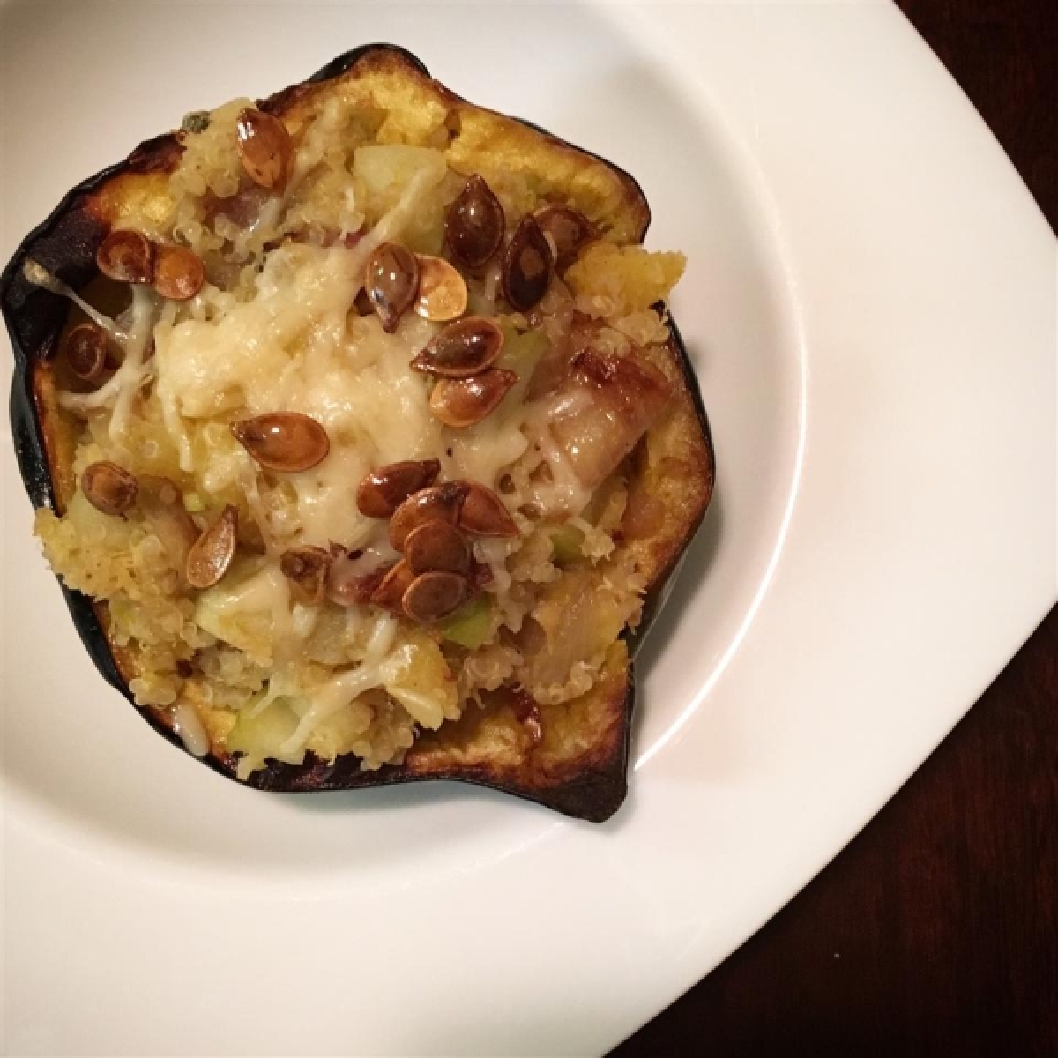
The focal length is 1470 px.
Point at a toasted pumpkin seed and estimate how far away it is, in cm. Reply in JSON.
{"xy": [283, 439], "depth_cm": 23.1}
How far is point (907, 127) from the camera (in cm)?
28.1
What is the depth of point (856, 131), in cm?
28.2
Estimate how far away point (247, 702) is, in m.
0.25
